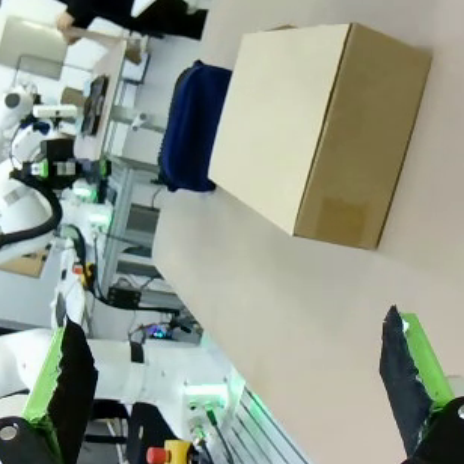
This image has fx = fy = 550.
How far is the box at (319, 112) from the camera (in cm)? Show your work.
Actual span ≈ 18.0 cm
Edges: (287, 232), (343, 25)
Span in pixels = √((343 − 287)² + (232 − 25)²) = 214 px
Depth = focal length × actual span ÷ span in pixels = 550 × 18.0 ÷ 214 = 46.3 cm
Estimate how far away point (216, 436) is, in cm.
91.2
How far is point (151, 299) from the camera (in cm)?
252.1
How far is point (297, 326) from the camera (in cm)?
57.1
